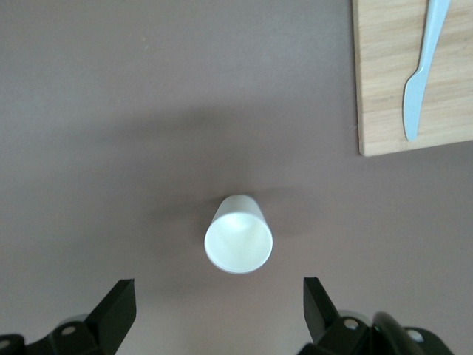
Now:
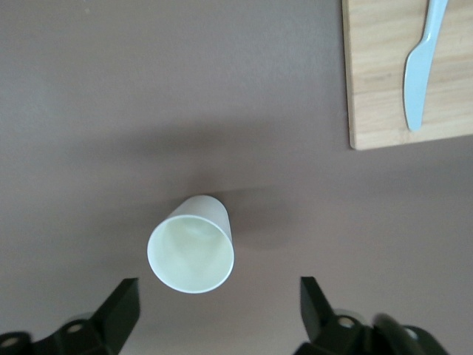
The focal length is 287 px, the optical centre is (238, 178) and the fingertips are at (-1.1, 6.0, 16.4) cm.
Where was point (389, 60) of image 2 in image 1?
[392, 85]
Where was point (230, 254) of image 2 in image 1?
[270, 242]
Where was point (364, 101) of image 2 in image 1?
[371, 118]
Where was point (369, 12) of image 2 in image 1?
[376, 48]
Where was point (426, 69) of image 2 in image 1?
[420, 93]
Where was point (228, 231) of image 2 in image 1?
[267, 224]
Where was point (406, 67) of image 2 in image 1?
[404, 91]
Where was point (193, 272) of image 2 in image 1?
[239, 257]
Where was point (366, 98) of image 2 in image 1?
[373, 116]
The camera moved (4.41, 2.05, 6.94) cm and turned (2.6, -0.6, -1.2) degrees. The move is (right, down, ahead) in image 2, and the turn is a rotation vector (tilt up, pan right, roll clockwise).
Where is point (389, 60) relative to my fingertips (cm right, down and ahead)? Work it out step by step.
Match in image 1: (392, 85)
Lens distortion: small
Without the rotation = (392, 85) rotated by (-2.6, 0.6, 1.2) degrees = (396, 102)
Disparity in y = 102 - 60 = 42 px
Pixels from centre = 102 - 178 = -76 px
Depth = (focal length · move down - pixels from centre · move ahead) / disparity = (287 · 2.05 - (-76) · 6.94) / 42 = (588.35 - (-527.44)) / 42 = 1115.79 / 42 = 26.6 cm
Right of the camera ≈ 14.2 cm
Down from the camera ≈ -11.2 cm
From the fingertips = (right, down, depth) - fingertips = (14.2, -11.2, 26.6) - (-1.1, 6.0, 16.4) = (15.3, -17.2, 10.2) cm
Between the fingers? no
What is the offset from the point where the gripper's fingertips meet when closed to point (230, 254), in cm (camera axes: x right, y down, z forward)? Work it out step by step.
Match in image 1: (270, 242)
Lens distortion: small
Without the rotation = (270, 242) rotated by (-2.6, 0.6, 1.2) degrees = (272, 257)
Disparity in x = 272 - 230 = 42 px
Pixels from centre = 272 - 238 = 34 px
Depth = (focal length · move right - pixels from centre · move ahead) / disparity = (287 · 4.41 - 34 · 6.94) / 42 = (1265.67 - 235.96) / 42 = 1029.71 / 42 = 24.5 cm
Right of the camera = (x - centre x) · depth / focal length = (230 - 238) · 24.5 / 287 = -0.7 cm
Down from the camera = (y - centre y) · depth / focal length = (254 - 178) · 24.5 / 287 = 6.5 cm
From the fingertips = (right, down, depth) - fingertips = (-0.7, 6.5, 24.5) - (-1.1, 6.0, 16.4) = (0.4, 0.5, 8.1) cm
Between the fingers? no
